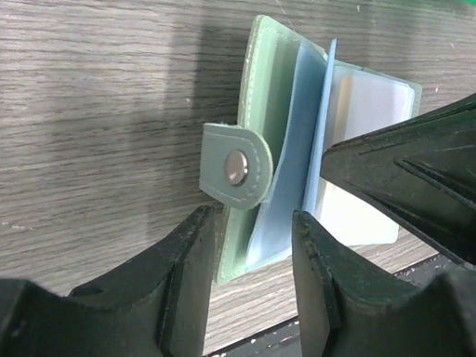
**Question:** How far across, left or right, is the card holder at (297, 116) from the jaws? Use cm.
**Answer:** 2.0 centimetres to the right

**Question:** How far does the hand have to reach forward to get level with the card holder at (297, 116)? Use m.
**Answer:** 0.048 metres

